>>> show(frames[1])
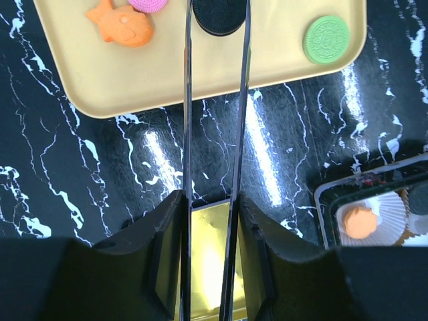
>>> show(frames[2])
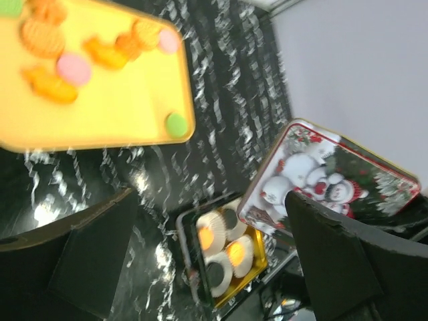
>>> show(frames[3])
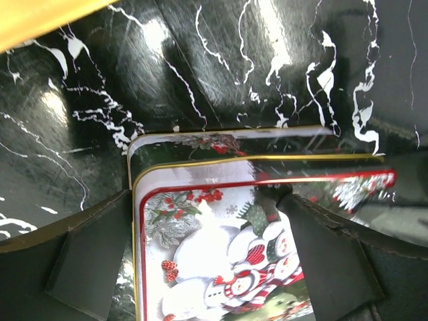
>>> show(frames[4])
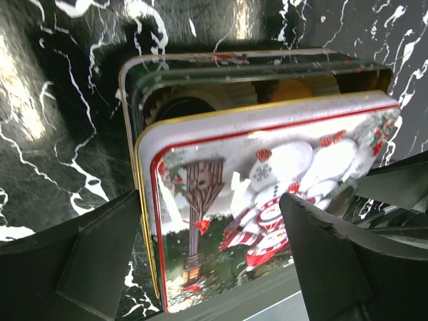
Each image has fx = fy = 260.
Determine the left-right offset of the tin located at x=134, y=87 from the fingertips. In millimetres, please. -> It's 36 mm left.
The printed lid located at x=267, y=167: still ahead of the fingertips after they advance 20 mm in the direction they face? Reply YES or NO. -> NO
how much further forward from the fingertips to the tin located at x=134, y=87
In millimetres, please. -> 24 mm more.
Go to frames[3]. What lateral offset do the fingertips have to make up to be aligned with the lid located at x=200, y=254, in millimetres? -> Close to 7 mm left.
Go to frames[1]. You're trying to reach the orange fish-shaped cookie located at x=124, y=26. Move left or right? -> Left for the orange fish-shaped cookie located at x=124, y=26.
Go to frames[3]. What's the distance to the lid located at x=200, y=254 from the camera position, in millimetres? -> I'd say 152 mm.
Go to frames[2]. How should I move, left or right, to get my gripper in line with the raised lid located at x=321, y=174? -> I'm going with right.
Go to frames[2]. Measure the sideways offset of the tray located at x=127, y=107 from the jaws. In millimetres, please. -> Something like 141 mm left.
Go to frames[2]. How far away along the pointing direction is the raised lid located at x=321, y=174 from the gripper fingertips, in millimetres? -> That'd be 116 mm.
